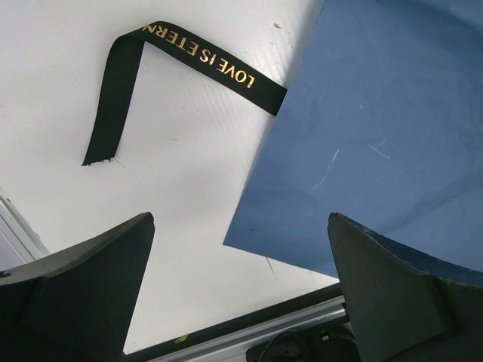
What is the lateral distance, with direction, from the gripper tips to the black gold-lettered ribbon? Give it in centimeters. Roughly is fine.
3 cm left.
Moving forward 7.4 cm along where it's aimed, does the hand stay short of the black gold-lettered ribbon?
Yes.
